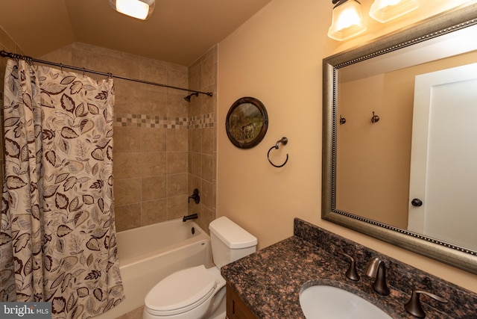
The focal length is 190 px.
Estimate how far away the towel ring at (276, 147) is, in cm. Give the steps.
Endpoints: (281, 137), (281, 167)
True size ~ 19.3 cm
Size in the image = 167 - 137 = 30 px
Distance from the camera = focal length * true size / size in the image = 190 * 19.3 / 30 = 122.2 cm
